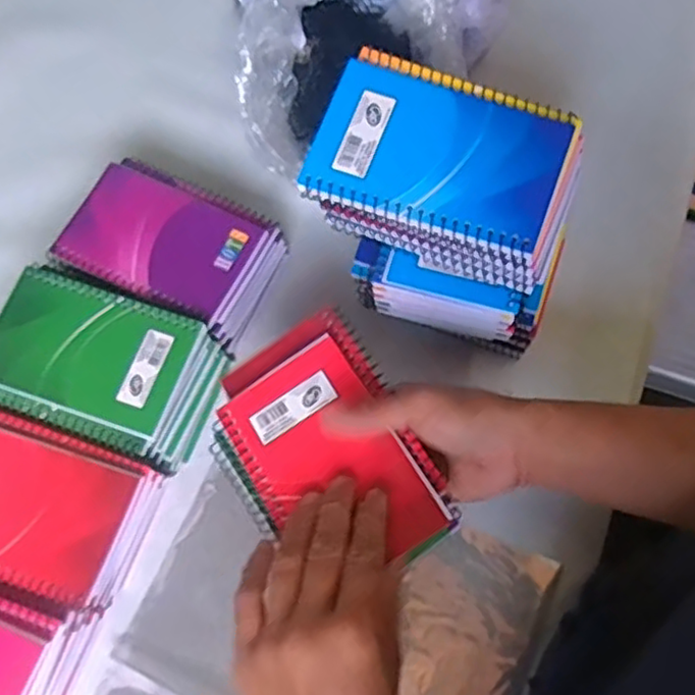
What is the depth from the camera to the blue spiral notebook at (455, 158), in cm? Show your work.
Edges: (322, 118), (556, 197)
Physical span across the view ≈ 13.1 cm
Span in the image = √((556 − 322)² + (197 − 118)²) = 247 px
Focal length ≈ 680 px
Depth = focal length × physical span / span in the image = 680 × 13.1 / 247 = 36.1 cm
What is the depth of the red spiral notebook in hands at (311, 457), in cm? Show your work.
Edges: (279, 364), (413, 558)
Physical span across the view ≈ 13.1 cm
Span in the image = √((413 − 279)² + (558 − 364)²) = 236 px
Depth = focal length × physical span / span in the image = 680 × 13.1 / 236 = 37.7 cm
